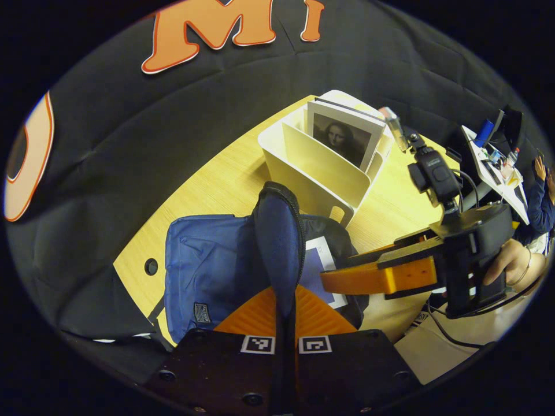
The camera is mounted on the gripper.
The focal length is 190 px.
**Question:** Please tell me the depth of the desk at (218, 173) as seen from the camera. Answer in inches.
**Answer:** 19.3 inches

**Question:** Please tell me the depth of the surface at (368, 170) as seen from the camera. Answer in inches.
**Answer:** 14.9 inches

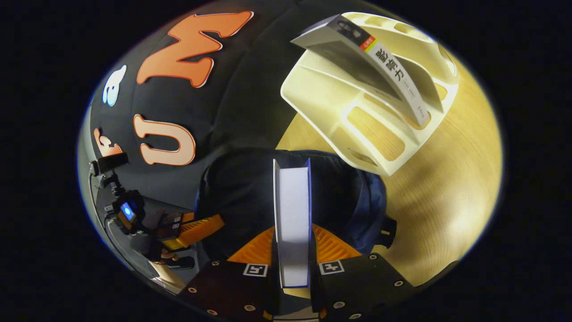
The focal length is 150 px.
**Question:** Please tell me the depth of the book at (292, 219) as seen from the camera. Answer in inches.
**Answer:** 4.8 inches

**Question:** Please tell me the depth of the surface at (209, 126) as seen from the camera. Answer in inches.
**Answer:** 18.2 inches

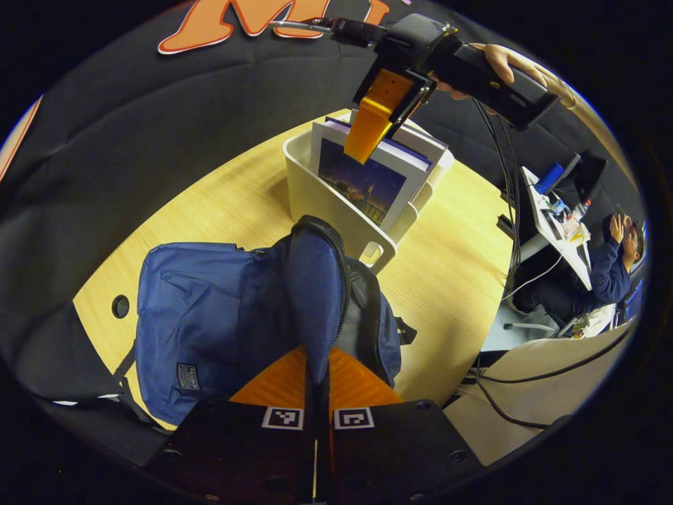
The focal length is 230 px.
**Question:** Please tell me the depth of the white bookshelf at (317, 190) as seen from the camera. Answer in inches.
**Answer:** 11.5 inches

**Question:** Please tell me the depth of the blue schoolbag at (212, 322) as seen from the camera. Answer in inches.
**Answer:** 10.1 inches

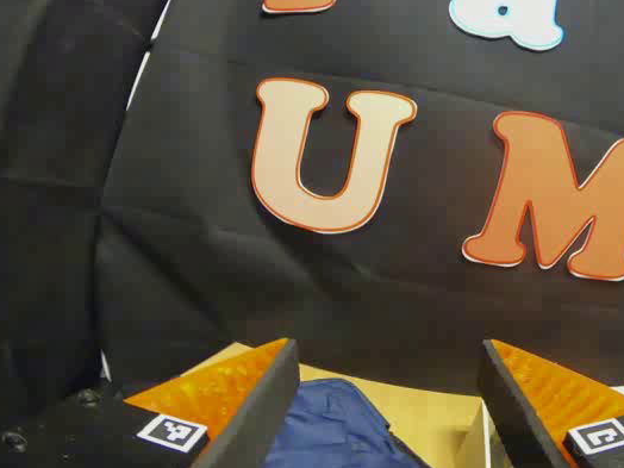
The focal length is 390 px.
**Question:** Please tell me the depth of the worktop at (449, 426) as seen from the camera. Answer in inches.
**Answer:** 25.5 inches

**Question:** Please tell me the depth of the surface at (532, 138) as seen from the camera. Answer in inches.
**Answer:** 22.6 inches

